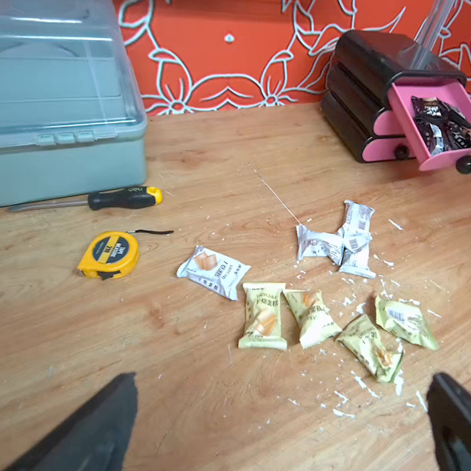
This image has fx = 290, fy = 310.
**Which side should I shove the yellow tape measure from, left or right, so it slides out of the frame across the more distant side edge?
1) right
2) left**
2) left

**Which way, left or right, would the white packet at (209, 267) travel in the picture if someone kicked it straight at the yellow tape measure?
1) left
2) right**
1) left

